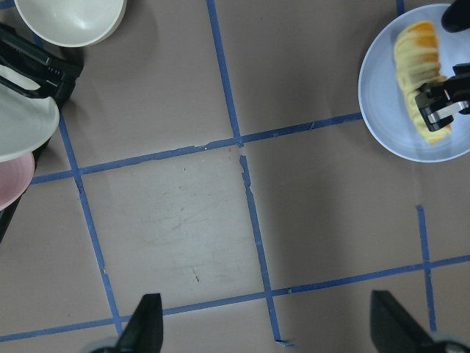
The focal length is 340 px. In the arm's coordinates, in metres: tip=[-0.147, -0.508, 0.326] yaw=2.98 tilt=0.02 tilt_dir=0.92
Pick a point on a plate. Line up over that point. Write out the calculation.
Plate: pixel (381, 109)
Spot straight below the gripper: (249, 186)
Gap right in the picture ≈ 0.182 m
Gap up in the picture ≈ 0.105 m
Picture right, in the arm's axes = (cos(yaw), sin(yaw)) = (cos(2.98), sin(2.98)) = (-0.987, 0.161)
Picture up, in the arm's axes = (-sin(yaw), cos(yaw)) = (-0.161, -0.987)
Move = gap right · picture right + gap up · picture up = 0.182 · (-0.987, 0.161) + 0.105 · (-0.161, -0.987) = (-0.197, -0.074) m
Goal = tip + move = (-0.147, -0.508) + (-0.197, -0.074) = (-0.344, -0.582) m
Length of the move = √((-0.197)² + (-0.074)²) = 0.210 m
Lined up already (within 0.02 m)? 0.210 ≥ 0.02, so no
